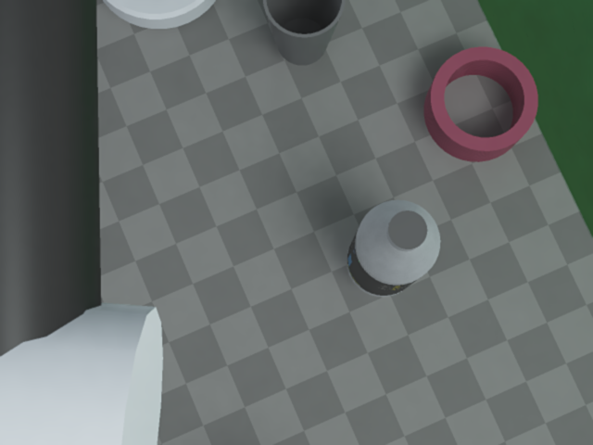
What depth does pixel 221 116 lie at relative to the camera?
3.229 ft

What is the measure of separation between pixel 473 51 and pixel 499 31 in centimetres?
60.9

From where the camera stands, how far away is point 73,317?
1.244 feet

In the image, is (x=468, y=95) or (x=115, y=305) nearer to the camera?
(x=115, y=305)

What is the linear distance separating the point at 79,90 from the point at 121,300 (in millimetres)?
593

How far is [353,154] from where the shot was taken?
3.214 ft

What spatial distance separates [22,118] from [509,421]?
689 mm

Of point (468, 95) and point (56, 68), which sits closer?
point (56, 68)

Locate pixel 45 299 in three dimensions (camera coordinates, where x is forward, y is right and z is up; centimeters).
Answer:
(36.9, -9.3, -2.9)

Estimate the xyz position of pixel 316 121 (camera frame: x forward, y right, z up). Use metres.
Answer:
(0.984, 0.020, 0.099)

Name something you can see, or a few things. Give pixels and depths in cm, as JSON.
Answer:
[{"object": "cup", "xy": [303, 23], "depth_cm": 99.6}]

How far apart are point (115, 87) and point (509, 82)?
38.7 centimetres

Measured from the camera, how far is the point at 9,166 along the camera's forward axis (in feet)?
1.189

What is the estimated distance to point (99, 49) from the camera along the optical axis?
993 mm

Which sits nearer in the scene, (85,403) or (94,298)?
(85,403)

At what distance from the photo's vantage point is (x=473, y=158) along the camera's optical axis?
967 mm

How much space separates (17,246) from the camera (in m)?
0.364

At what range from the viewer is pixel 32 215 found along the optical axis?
0.366 m
